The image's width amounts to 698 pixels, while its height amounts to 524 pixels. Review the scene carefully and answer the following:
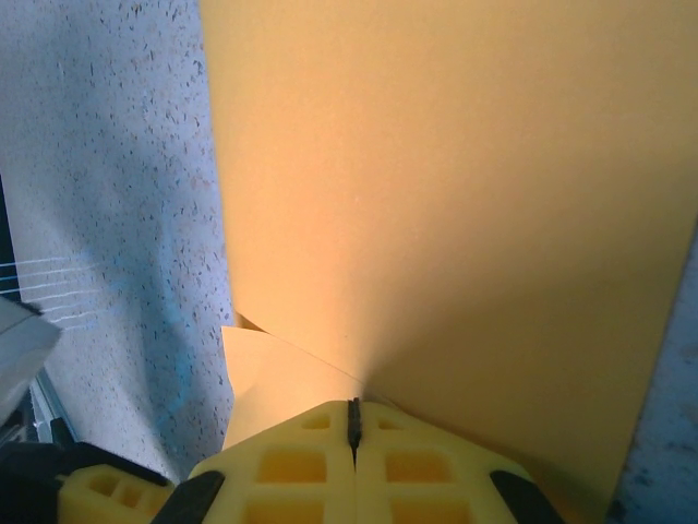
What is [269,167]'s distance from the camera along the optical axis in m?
0.11

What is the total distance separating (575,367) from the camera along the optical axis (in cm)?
6.1

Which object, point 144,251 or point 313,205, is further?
point 144,251

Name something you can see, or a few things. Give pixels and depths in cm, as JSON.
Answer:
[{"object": "sheet", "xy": [458, 197], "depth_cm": 7.0}]

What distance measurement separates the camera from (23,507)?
14.4 centimetres

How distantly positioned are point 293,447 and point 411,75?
6.5 cm

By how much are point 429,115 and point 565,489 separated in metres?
0.06

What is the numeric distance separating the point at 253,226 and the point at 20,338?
75 millimetres

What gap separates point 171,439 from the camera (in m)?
0.20

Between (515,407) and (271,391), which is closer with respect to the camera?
(515,407)

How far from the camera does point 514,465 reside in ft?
0.21

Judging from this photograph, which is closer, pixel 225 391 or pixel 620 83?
pixel 620 83

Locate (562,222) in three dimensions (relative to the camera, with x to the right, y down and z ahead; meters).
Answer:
(0.029, -0.006, 0.059)

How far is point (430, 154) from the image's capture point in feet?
0.24

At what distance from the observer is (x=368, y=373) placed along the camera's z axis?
92 mm

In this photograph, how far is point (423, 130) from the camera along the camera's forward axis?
0.237ft

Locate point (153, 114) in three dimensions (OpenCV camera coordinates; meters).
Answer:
(-0.071, -0.055, 0.153)

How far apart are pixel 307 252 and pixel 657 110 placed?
0.07 m
